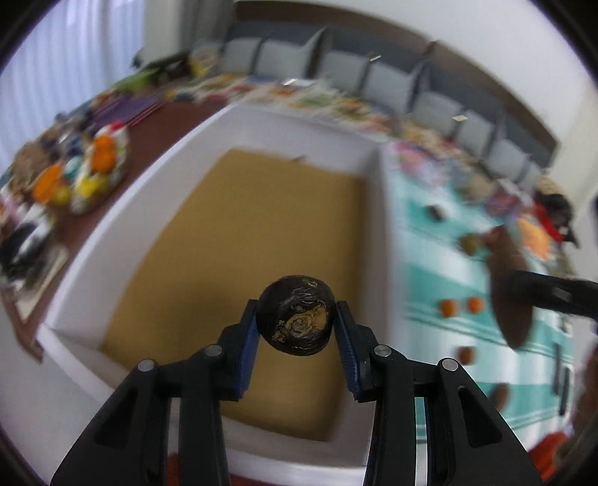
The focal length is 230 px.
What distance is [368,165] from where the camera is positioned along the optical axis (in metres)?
0.388

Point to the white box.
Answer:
(381, 239)

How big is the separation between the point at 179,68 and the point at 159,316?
1.439 metres

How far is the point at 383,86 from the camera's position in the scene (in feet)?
3.124

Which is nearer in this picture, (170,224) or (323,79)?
(170,224)

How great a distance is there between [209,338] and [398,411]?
0.747 ft

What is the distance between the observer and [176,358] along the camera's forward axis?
8.18 inches

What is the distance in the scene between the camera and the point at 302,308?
4.09 inches

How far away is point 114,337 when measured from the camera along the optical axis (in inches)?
7.78

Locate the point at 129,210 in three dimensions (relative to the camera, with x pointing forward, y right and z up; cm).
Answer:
(20.5, -18.4, 4.1)

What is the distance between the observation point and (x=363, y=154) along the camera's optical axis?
14.71 inches

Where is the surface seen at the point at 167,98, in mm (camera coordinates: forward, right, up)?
(834, -638, 739)

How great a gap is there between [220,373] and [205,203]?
1.027 ft

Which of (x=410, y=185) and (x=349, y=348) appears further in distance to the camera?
(x=410, y=185)

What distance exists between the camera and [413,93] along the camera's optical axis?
96.4cm

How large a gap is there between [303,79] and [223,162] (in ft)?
3.327

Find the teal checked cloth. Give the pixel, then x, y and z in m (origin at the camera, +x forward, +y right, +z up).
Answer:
(422,262), at (0.350, 0.216, -0.026)

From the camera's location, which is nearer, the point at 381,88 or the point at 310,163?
the point at 310,163

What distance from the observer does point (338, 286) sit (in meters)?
0.295

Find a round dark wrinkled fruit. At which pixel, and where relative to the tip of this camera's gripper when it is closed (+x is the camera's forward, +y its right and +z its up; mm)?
[295,315], offset (-28, 0, 4)
